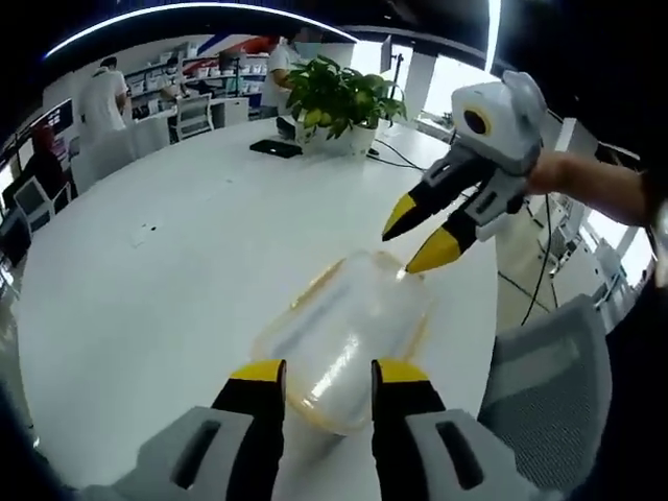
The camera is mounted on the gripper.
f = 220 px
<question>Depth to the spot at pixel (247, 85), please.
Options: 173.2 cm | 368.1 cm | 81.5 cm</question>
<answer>368.1 cm</answer>
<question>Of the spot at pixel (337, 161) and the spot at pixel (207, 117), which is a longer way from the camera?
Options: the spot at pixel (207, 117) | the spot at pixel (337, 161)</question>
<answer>the spot at pixel (207, 117)</answer>
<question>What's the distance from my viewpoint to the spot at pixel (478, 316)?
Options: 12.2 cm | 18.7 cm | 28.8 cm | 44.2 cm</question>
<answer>28.8 cm</answer>
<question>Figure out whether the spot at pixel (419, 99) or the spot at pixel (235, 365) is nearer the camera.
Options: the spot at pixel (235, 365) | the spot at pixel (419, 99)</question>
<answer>the spot at pixel (235, 365)</answer>
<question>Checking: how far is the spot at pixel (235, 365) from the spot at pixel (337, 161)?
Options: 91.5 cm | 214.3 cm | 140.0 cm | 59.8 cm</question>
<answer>59.8 cm</answer>
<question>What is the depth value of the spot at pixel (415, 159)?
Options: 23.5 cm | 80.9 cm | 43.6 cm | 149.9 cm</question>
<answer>80.9 cm</answer>
